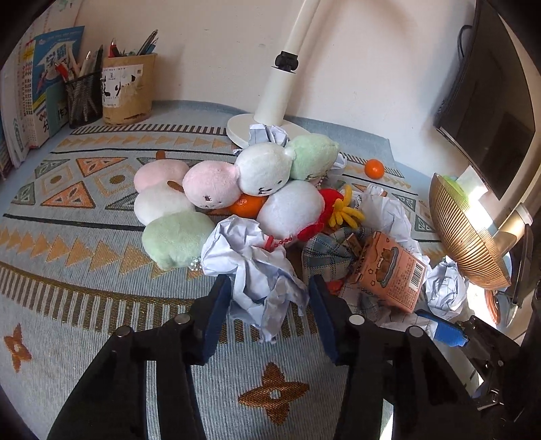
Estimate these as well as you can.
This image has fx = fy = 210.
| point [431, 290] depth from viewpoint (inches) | 6.7 |
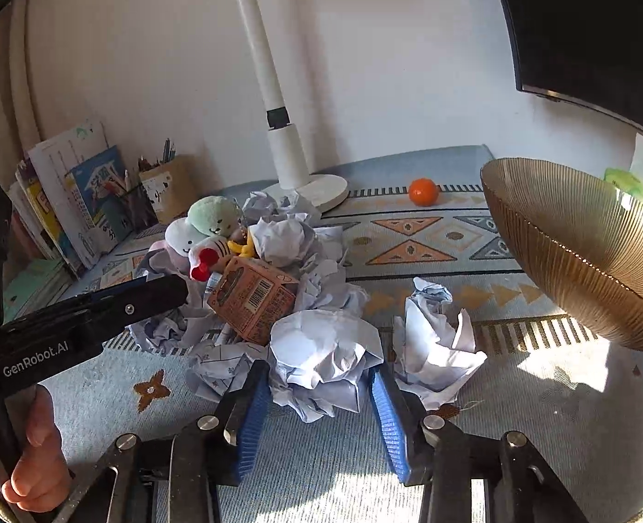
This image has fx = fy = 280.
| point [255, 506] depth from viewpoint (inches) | 4.1 |
